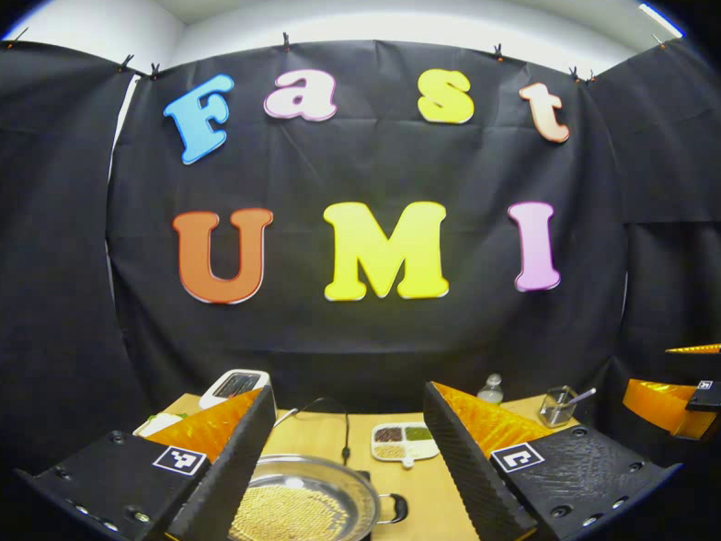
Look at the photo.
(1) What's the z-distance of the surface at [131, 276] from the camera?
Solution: It's 75.9 cm away.
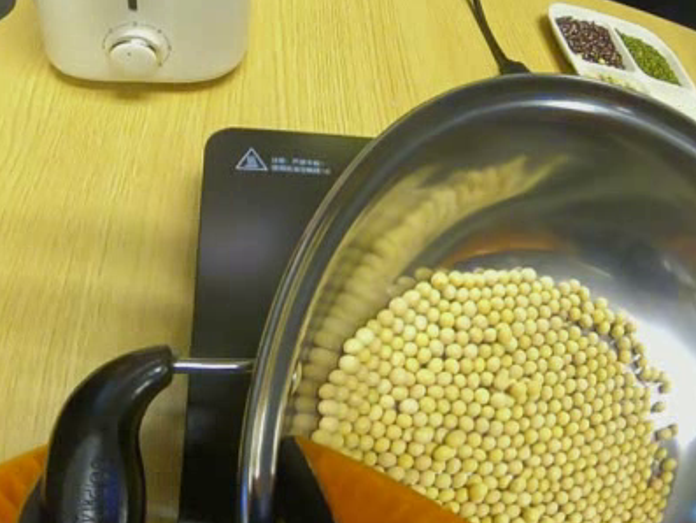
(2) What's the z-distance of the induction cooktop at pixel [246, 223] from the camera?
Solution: It's 22.2 cm away.
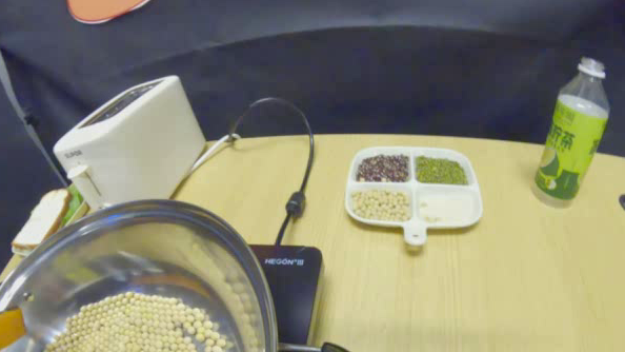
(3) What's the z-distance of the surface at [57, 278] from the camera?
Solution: It's 22.9 cm away.
